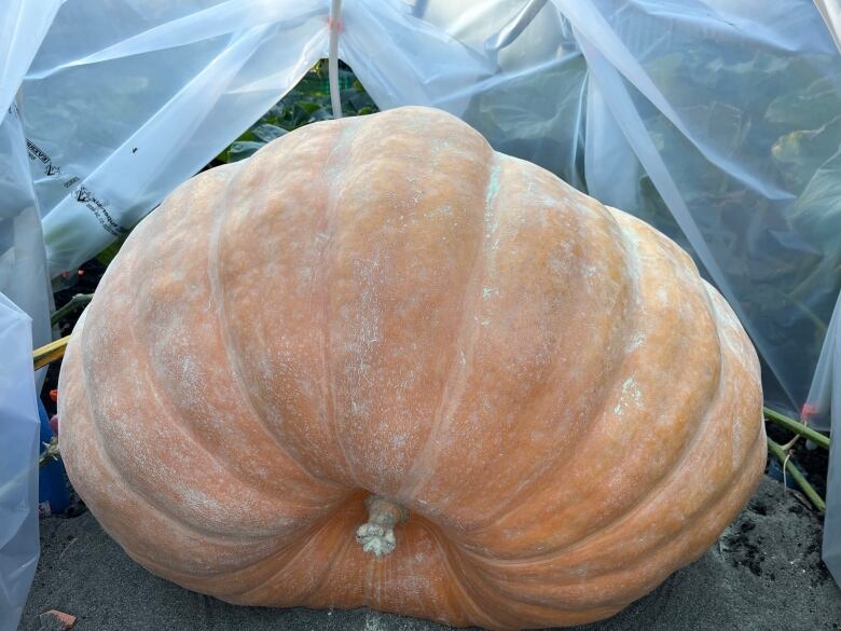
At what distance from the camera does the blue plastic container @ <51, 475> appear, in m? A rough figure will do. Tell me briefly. In this image, the depth of the blue plastic container @ <51, 475> is roughly 2.84 m.
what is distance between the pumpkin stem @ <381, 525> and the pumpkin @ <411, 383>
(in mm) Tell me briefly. Straight-line distance, the pumpkin stem @ <381, 525> to the pumpkin @ <411, 383>: 305 mm.
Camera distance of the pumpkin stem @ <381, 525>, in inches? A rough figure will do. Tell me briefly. The distance from the camera to the pumpkin stem @ <381, 525> is 88 in.
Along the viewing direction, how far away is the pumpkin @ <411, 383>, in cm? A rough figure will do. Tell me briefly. The pumpkin @ <411, 383> is at a depth of 208 cm.
